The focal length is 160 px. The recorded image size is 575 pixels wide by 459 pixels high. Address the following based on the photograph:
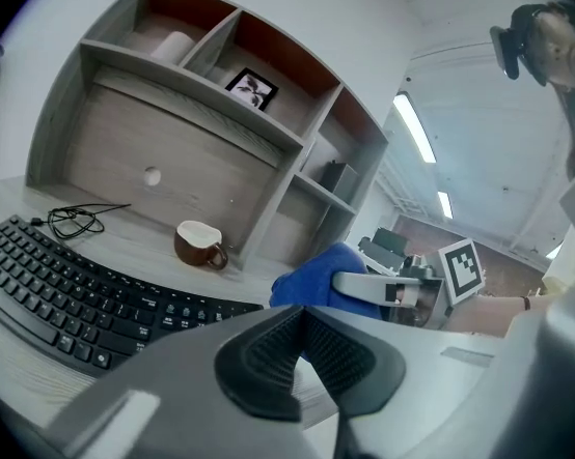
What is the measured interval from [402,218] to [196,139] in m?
5.954

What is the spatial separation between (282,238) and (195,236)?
31.0 cm

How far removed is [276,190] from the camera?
0.364m

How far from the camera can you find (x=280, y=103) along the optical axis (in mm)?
387

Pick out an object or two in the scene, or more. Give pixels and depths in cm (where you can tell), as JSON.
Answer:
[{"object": "cloth", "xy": [319, 275], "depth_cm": 18.6}, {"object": "keyboard", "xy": [64, 292]}]

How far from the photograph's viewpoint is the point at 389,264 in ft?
7.039

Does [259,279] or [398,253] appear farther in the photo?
[398,253]

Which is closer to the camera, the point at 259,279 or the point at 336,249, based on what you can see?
the point at 336,249

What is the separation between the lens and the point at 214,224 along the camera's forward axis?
44.4cm

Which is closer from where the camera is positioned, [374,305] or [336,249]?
[374,305]

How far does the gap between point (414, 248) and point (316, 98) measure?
17.109 ft

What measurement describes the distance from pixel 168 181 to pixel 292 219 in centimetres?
39.2

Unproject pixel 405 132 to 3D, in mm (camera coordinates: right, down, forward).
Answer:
(1871, -1602, 1871)

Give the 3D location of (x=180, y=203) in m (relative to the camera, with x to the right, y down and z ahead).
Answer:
(-0.297, -0.071, 0.389)

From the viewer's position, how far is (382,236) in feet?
8.122

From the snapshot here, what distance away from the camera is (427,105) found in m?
1.197

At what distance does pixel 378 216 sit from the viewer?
455.2 centimetres

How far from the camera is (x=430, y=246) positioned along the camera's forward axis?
135.53 inches
